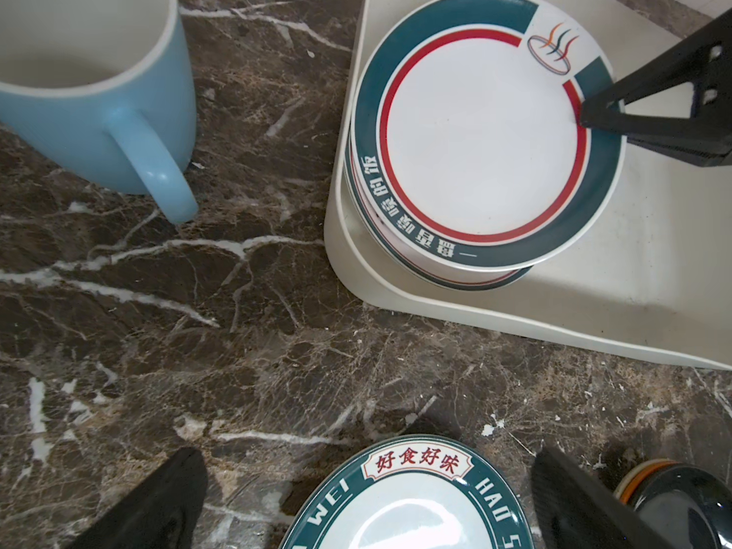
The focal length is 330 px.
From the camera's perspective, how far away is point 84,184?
19.7 centimetres

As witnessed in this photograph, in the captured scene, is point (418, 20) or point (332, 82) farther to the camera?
point (332, 82)

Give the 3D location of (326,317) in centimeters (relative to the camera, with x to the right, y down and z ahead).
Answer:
(-2.7, 2.7, 22.7)

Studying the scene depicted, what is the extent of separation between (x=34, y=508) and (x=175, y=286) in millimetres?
119

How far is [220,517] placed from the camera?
0.19m

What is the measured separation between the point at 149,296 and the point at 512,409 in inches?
10.42

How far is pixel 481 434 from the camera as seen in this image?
248 mm

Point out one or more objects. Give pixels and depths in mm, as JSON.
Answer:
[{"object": "mug", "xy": [66, 99], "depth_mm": 110}, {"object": "lettered plate", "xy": [411, 527], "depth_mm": 218}]

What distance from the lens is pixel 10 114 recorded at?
0.382 feet

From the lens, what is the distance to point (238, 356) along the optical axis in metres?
0.21

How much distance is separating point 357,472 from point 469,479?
8.2 centimetres

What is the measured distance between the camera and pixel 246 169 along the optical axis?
0.23 m

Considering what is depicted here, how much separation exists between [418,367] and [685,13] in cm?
59.4

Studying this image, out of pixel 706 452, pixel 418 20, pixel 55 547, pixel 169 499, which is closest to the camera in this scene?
pixel 169 499

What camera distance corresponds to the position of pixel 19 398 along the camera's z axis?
17.1cm

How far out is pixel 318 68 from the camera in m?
0.26

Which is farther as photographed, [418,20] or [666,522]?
[666,522]

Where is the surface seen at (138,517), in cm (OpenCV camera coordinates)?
(-4.7, 4.7, 6.9)
